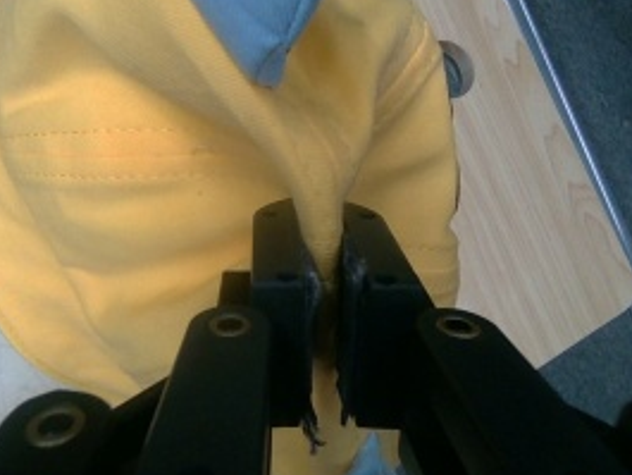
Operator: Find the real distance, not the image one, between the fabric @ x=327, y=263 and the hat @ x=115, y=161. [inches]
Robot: 2.4
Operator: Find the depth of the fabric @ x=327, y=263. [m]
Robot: 0.096
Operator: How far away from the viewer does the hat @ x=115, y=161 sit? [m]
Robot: 0.120
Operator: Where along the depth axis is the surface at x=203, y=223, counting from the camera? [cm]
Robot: 12.8
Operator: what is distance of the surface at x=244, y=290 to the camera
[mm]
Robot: 90
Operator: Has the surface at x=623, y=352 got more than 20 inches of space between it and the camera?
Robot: yep
